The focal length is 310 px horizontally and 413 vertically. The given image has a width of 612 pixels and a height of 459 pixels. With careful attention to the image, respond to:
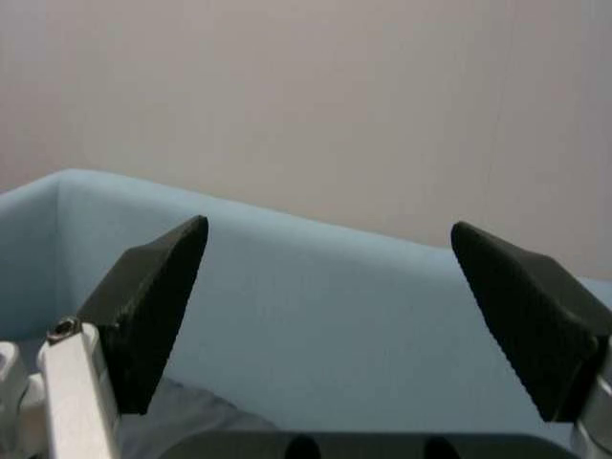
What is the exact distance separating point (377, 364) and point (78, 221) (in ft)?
2.88

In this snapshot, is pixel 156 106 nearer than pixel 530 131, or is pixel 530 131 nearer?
pixel 530 131

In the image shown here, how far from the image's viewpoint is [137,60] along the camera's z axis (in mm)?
889

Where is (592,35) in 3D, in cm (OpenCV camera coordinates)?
(56.3, -28.6, 59.7)

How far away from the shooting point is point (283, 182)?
807 mm

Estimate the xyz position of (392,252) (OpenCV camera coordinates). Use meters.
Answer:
(0.185, 0.034, 0.641)

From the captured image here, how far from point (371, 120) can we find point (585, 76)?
419 millimetres

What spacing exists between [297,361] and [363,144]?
0.42 metres

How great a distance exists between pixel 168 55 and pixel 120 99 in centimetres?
19.8

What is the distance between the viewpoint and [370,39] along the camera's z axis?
2.318ft

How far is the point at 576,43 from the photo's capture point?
1.988 feet

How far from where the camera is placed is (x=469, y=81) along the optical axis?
2.183 ft

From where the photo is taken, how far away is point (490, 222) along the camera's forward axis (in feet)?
2.27

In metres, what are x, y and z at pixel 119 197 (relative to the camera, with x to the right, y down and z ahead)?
(-0.502, -0.069, 0.834)

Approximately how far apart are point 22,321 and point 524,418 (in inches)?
49.79

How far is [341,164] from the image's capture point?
2.494 ft

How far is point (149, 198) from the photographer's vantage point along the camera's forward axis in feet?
2.64

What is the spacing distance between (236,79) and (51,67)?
67.5 centimetres

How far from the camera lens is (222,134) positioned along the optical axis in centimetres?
83.9

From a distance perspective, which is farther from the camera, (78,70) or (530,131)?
(78,70)
